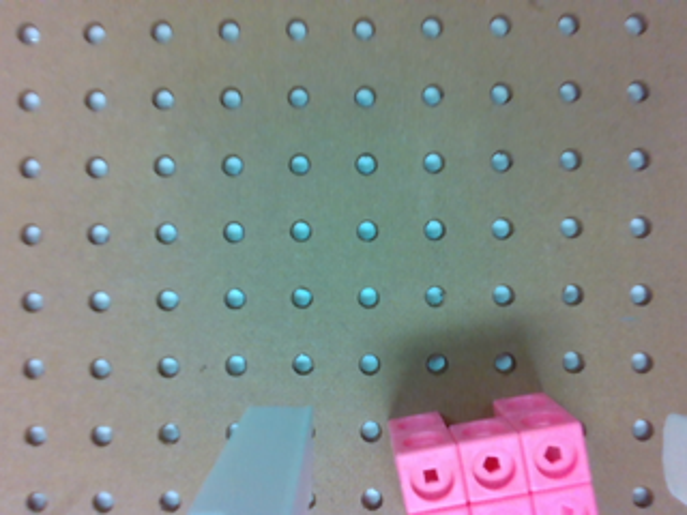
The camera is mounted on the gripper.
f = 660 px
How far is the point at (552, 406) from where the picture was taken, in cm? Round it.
23 centimeters

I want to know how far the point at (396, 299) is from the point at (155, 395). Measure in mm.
97 millimeters

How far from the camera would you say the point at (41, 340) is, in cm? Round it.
25 centimeters

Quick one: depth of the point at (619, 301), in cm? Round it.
25 centimeters

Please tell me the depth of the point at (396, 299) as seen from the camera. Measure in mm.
248 millimeters

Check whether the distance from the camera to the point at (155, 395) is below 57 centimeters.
Yes

